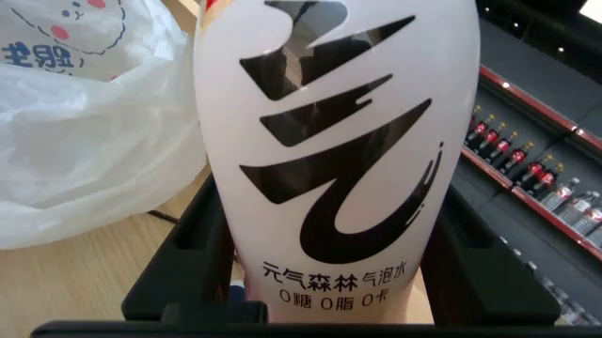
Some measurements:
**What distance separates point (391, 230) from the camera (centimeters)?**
7.4

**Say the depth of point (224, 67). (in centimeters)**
6.1

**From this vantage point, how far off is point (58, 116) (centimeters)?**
14.6

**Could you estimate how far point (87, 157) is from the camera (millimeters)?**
171

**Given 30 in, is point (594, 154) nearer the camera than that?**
no

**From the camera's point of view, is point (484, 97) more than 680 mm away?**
yes

